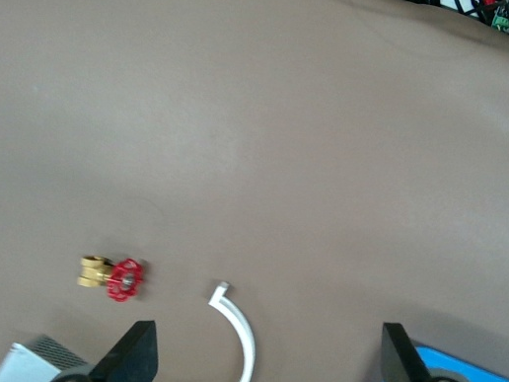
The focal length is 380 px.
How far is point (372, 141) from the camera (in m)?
0.47
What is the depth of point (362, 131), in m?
0.47
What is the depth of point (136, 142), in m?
0.48
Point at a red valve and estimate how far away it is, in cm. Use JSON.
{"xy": [126, 277], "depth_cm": 45.3}
